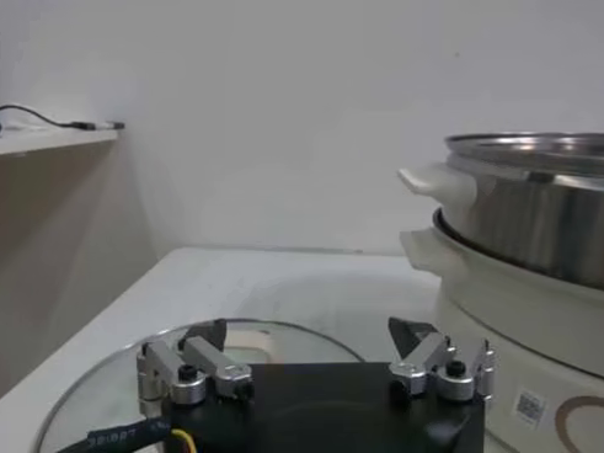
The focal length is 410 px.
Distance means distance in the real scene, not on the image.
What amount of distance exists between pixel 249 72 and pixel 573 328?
56.0 cm

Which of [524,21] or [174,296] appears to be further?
[524,21]

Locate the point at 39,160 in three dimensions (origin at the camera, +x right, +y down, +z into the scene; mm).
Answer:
(-470, -118, 703)

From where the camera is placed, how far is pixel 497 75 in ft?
2.027

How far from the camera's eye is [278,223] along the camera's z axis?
2.332 feet

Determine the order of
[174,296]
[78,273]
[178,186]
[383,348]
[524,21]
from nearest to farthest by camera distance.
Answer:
[383,348], [174,296], [524,21], [178,186], [78,273]

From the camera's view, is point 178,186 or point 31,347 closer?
point 178,186

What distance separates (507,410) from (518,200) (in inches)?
5.93

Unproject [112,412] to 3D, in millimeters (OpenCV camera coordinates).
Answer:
(-160, 157, 331)

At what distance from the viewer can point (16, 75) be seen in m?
0.673

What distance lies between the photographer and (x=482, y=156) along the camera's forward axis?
0.931ft

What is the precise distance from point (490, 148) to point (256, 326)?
30.5cm

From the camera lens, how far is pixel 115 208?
72.2cm

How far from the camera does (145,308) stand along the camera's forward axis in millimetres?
509

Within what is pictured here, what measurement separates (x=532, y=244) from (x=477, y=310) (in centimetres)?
7.5

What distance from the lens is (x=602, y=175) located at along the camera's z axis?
221mm

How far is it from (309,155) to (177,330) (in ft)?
1.163

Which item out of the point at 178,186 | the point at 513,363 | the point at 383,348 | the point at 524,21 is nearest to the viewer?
the point at 513,363

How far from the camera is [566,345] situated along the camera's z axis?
255 mm

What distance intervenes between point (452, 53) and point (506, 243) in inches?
17.53

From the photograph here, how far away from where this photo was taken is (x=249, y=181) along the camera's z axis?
694mm

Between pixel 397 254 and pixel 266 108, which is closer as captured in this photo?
pixel 266 108

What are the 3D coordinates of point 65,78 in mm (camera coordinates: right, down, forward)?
(-401, -251, 668)
